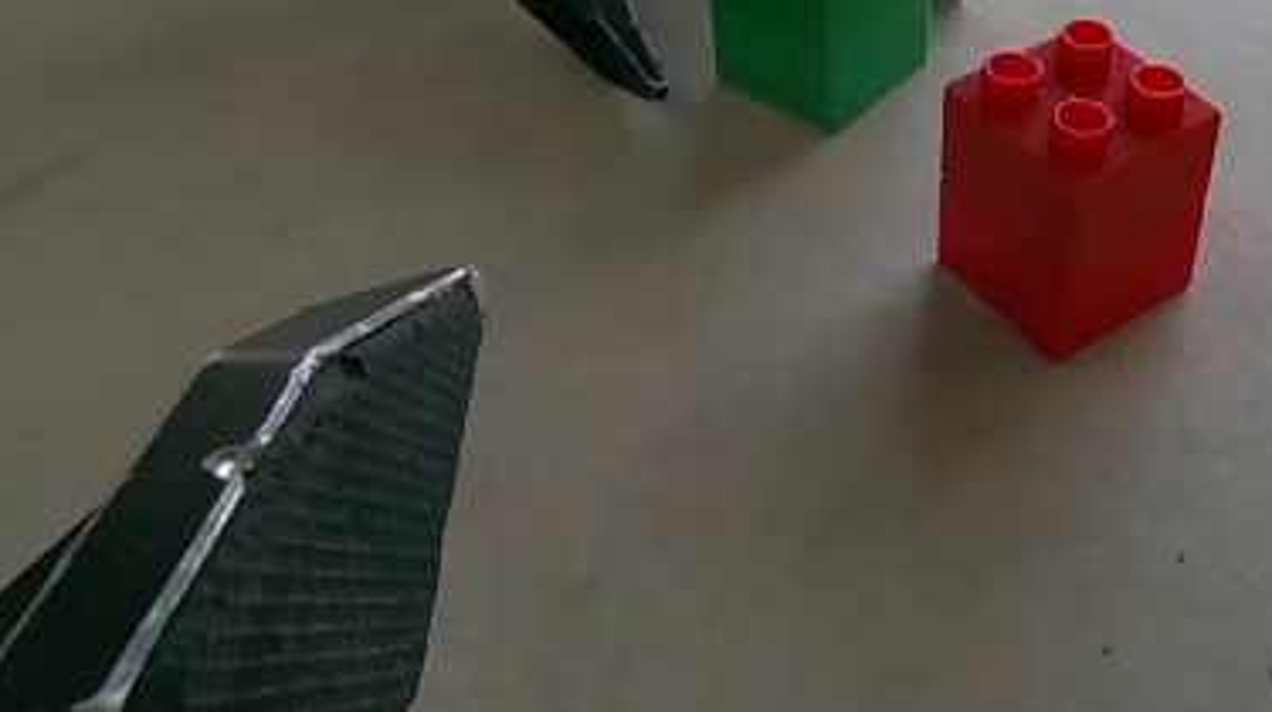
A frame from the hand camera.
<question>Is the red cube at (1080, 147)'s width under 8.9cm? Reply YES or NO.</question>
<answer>YES</answer>
